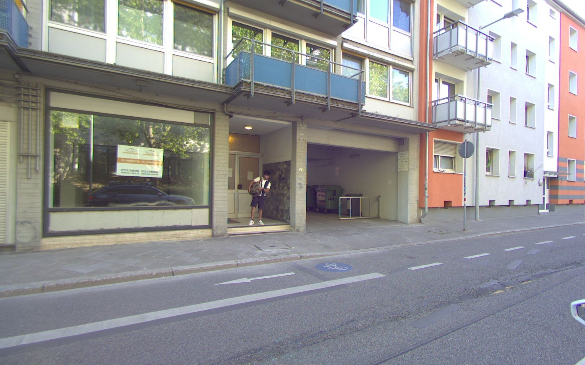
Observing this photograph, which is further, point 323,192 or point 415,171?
point 323,192

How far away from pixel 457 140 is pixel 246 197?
31.8 feet

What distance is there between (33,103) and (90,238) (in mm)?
2970

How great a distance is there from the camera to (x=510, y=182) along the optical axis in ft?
52.3

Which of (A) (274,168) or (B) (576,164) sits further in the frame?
(B) (576,164)

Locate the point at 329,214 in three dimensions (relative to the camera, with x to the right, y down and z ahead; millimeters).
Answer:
(1576, 1310, 13681)

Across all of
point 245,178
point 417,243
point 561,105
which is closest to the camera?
point 417,243

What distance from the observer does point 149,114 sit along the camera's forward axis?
742 cm

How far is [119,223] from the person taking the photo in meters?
7.15

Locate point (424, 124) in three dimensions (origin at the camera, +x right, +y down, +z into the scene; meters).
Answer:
(4.84, -2.16, 11.20)

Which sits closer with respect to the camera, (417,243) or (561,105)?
(417,243)

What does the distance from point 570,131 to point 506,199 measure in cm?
906

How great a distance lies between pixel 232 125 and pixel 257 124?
0.90 metres

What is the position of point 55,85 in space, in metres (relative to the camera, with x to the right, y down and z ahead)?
(-5.20, -2.07, 6.52)

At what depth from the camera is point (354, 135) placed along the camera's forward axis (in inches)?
448

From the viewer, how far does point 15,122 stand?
611cm

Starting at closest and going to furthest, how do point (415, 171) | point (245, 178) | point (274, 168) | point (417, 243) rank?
point (417, 243), point (274, 168), point (245, 178), point (415, 171)

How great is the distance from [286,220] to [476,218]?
30.6 feet

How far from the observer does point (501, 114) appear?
50.8 ft

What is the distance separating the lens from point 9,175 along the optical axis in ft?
20.1

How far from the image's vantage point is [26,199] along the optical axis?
6192 millimetres

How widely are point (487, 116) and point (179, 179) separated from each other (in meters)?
13.2

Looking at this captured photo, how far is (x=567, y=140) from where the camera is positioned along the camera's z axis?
64.6 ft
